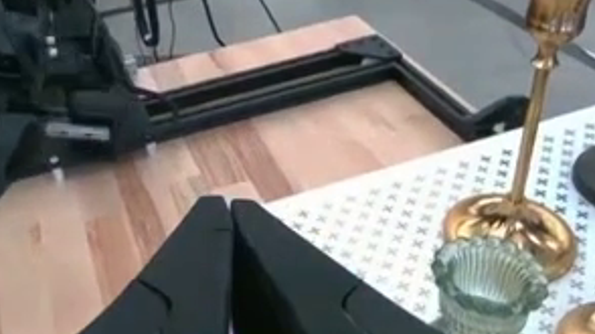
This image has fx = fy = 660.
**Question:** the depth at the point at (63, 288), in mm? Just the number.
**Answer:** 574

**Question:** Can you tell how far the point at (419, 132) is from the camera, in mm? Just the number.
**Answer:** 746

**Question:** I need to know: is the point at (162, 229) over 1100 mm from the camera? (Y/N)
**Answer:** N

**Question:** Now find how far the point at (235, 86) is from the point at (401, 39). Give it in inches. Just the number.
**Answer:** 79.4

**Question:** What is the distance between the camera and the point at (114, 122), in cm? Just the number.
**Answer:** 49.9

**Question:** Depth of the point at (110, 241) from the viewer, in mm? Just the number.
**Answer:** 620

